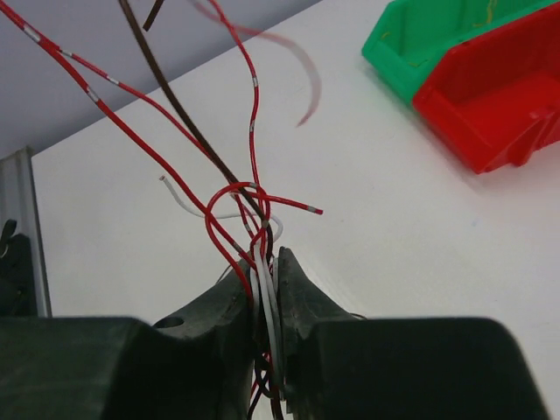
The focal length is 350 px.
the boxy red bin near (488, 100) sideways distance from gripper (inches; count right as positive): 9.8
viewer distance to the boxy red bin (inches): 15.7
